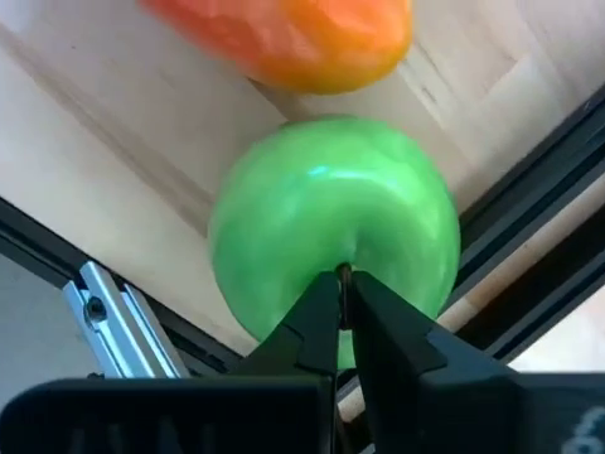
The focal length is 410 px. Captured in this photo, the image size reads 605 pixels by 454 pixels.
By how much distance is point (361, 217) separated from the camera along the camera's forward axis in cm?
11.4

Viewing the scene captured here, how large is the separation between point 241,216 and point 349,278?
35 mm

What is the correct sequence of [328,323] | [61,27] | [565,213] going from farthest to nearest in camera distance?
[565,213], [61,27], [328,323]

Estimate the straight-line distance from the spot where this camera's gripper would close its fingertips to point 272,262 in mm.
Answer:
24

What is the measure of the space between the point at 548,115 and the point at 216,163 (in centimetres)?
14.0

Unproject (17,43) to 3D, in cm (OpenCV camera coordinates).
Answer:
(-9.6, -6.1, 14.1)

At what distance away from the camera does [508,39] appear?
6.19 inches

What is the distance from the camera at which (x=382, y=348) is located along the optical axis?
0.077 meters

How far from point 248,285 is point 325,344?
0.170 feet

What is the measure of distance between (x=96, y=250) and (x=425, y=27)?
0.157 meters

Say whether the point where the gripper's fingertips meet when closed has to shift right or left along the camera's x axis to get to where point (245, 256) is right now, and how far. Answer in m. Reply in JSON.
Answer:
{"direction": "left", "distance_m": 0.030}

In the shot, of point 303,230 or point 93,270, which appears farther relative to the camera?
point 93,270

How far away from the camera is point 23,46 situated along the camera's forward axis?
0.141 metres

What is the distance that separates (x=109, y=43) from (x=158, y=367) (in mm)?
119

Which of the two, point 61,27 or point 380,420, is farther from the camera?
point 61,27

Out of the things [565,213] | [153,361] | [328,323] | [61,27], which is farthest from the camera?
[565,213]

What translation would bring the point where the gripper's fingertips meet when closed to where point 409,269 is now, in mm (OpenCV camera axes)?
(17, -6, 10)

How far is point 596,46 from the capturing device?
0.162 m

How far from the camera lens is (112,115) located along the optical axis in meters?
0.154

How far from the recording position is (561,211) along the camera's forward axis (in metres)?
0.189

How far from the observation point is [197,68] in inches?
5.91

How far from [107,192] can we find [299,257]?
9.4 centimetres

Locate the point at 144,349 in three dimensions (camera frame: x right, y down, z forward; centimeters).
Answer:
(-6.1, 4.8, 16.3)

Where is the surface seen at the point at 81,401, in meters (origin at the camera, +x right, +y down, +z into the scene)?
(-0.019, 0.015, 0.036)

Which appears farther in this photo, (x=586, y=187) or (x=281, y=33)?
(x=586, y=187)

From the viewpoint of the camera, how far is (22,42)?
0.141 meters

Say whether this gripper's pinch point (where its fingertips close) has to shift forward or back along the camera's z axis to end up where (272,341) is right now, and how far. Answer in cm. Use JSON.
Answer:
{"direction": "back", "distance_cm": 3.9}
